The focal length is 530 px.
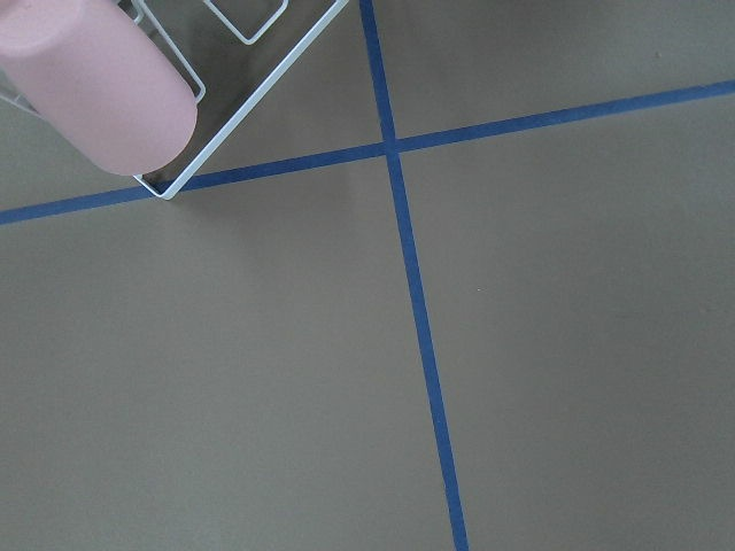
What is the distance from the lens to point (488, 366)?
395 millimetres

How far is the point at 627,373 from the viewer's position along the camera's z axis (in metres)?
0.393

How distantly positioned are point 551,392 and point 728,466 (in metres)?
0.142

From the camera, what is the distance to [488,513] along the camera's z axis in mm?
394

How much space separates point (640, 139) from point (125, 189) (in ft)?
1.257

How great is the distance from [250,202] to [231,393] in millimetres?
143

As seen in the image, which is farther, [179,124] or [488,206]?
[488,206]

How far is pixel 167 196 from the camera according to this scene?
0.393 metres

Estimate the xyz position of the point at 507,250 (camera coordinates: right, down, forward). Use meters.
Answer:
(0.103, -0.021, 0.395)

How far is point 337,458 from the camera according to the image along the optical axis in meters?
0.396

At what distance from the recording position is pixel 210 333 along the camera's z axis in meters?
0.398

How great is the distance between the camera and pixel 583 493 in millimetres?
393

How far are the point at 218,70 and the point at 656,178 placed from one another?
0.333 meters

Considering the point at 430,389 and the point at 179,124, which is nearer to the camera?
the point at 179,124

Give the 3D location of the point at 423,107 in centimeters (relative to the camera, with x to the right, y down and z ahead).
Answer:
(4.1, -12.7, 39.6)

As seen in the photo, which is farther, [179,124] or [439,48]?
[439,48]

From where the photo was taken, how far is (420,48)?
1.298ft

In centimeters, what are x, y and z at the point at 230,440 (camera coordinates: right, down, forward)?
(-10.2, 12.0, 39.7)

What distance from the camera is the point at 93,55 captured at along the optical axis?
25.6cm

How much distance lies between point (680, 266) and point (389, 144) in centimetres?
23.2

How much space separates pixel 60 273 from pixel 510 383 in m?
0.345
